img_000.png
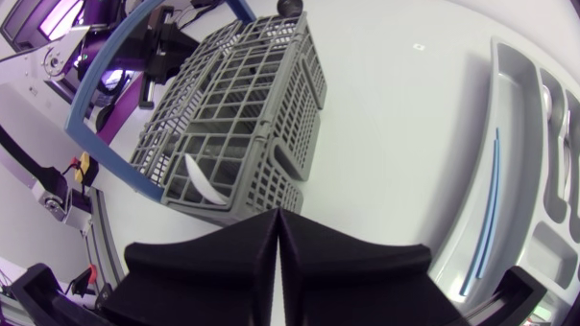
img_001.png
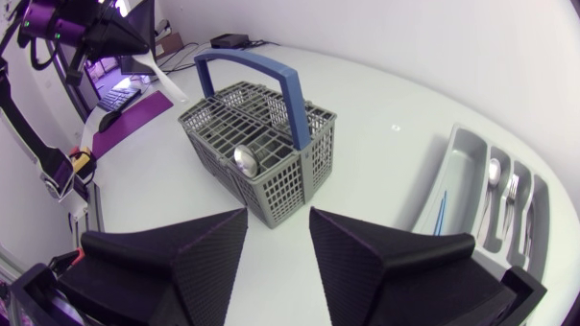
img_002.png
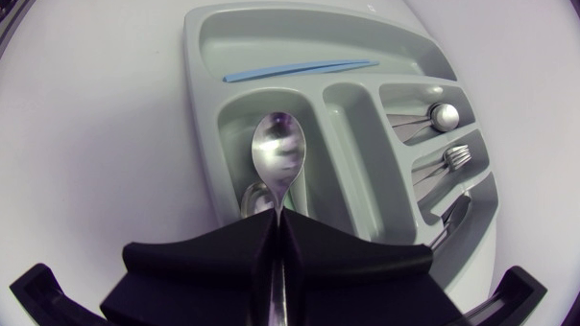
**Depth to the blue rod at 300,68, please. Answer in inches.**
The camera is 7.0 in from the blue rod at 300,68.

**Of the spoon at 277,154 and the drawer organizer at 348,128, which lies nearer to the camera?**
Should be the spoon.

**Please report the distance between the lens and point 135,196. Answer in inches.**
That's 4.3 in.

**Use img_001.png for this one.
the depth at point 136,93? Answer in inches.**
Close to 29.7 in.

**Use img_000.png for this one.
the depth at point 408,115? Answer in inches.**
I'd say 9.2 in.

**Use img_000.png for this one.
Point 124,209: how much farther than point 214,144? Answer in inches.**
Approximately 7.2 in.

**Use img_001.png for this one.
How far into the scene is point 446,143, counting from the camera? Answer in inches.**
The depth is 15.0 in.

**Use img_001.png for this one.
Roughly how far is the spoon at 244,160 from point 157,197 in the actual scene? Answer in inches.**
I get 10.8 in.

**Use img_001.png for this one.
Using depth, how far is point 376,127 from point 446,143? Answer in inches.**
I get 6.4 in.

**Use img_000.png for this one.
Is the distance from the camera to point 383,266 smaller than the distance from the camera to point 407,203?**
Yes

